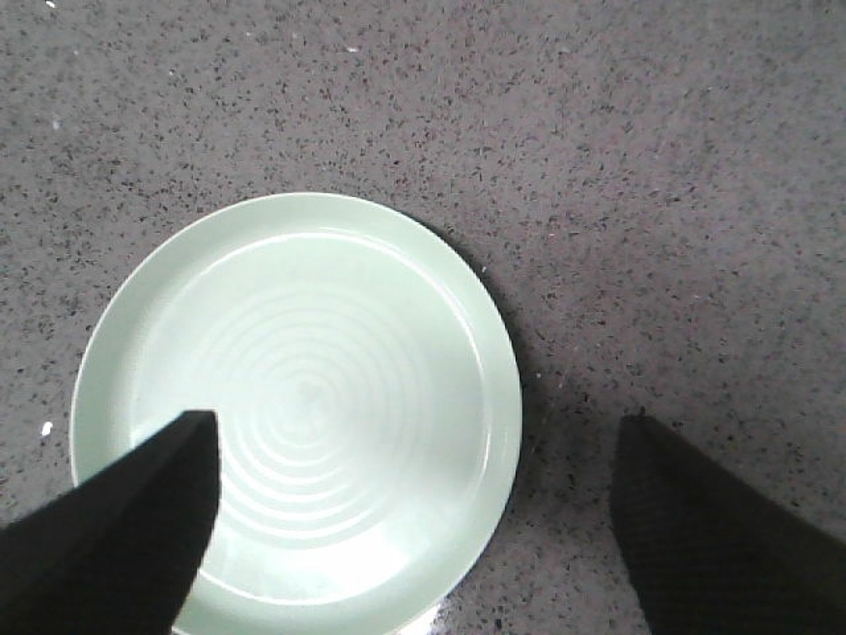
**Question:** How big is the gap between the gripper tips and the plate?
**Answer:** 175 mm.

